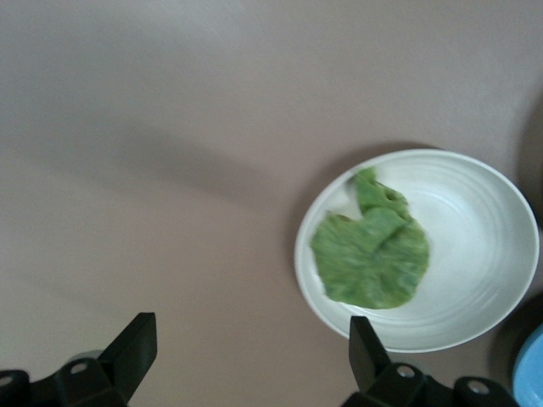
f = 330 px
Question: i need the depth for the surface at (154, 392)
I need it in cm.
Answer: 42.2 cm

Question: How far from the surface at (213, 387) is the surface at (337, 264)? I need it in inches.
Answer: 9.4 in

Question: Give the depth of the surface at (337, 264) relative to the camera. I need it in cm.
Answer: 30.3 cm

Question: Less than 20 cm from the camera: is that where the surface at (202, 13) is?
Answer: Nope

